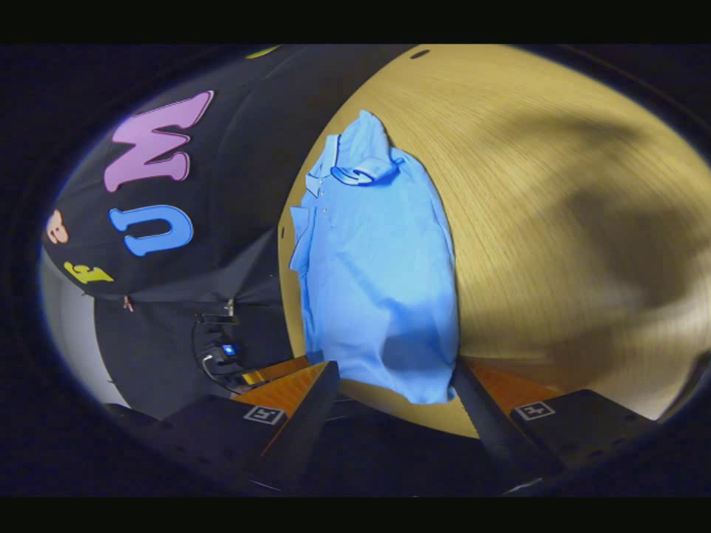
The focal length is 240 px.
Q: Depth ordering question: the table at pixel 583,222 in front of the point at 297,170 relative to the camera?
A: yes
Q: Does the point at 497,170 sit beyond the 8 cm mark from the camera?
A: yes
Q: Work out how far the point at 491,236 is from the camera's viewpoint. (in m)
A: about 0.134 m
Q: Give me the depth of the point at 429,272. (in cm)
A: about 17.7 cm
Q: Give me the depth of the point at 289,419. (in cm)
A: about 7.5 cm
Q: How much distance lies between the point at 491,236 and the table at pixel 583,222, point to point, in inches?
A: about 2.5 in
